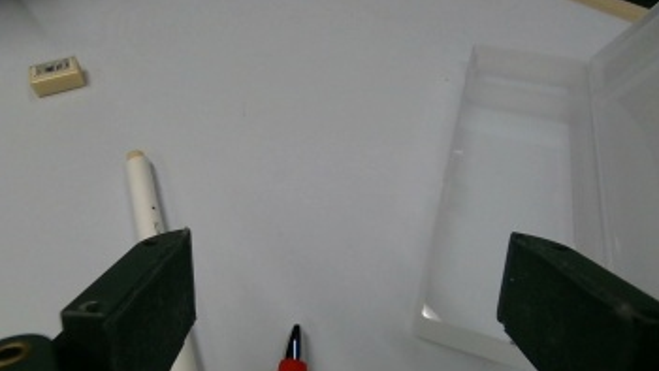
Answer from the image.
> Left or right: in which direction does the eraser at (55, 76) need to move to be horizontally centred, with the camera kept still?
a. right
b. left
a
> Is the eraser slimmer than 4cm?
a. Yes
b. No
a
